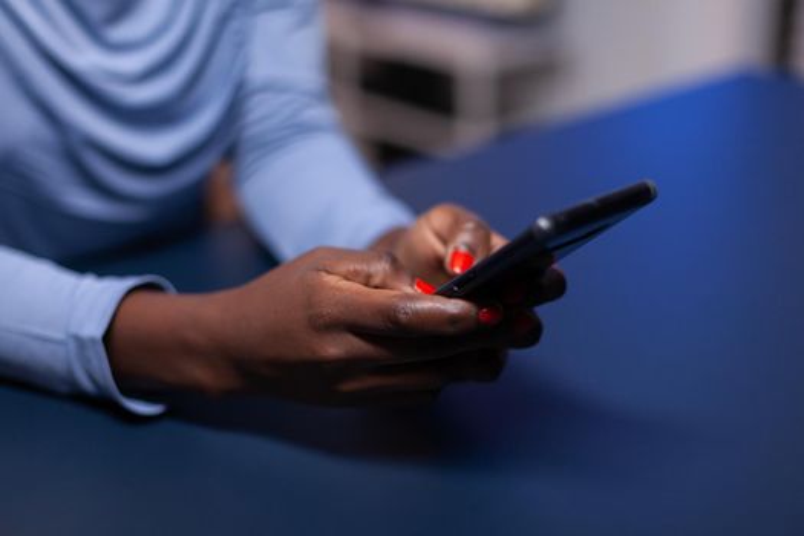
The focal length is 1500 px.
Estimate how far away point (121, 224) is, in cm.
89.7
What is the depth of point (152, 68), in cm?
85.9
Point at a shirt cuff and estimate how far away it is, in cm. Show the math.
Location: (94, 334)
Opposite edges: (103, 277), (103, 397)
Span in pixels = 397 - 277 = 120 px
True span ≈ 5.6 cm
Distance from the camera = focal length · true span / span in pixels = 1500 · 5.6 / 120 = 70.0 cm
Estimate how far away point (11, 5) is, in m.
0.791
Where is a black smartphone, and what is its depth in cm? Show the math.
Location: (550, 241)
Opposite edges: (440, 294), (654, 184)
Span in pixels = √((654 - 440)² + (294 - 184)²) = 241 px
True span ≈ 9.7 cm
Distance from the camera = focal length · true span / span in pixels = 1500 · 9.7 / 241 = 60.4 cm
